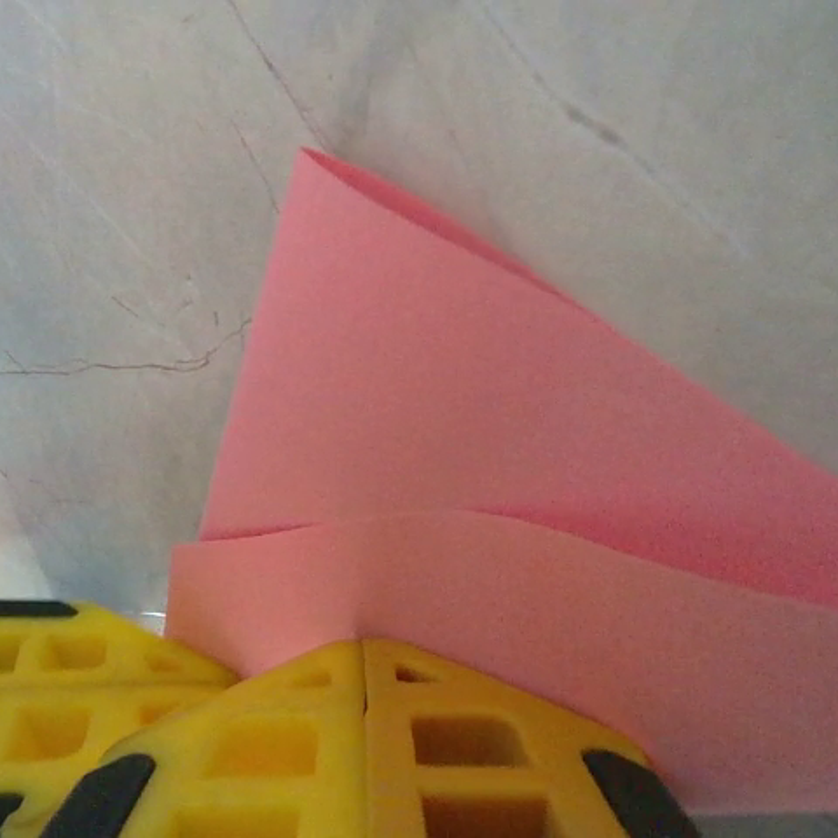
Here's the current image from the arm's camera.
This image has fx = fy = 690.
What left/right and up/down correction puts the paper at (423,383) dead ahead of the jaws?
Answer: The offset is 0.5 centimetres right and 4.5 centimetres up.
